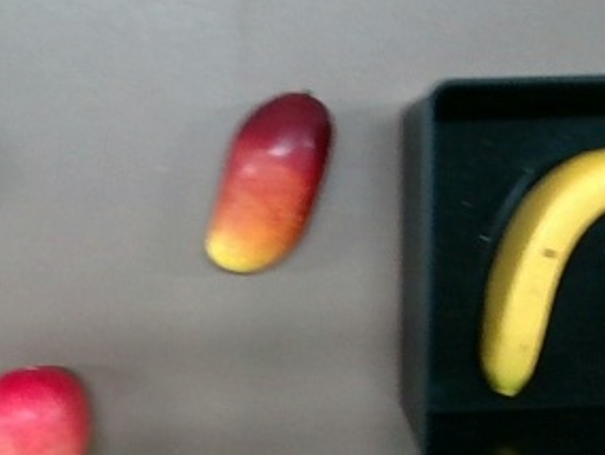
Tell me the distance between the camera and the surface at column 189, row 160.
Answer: Around 55.6 centimeters
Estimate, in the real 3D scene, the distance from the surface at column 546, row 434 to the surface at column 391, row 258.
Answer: Around 15.8 centimeters
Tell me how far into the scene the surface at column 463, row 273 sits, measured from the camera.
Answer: Around 59.1 centimeters
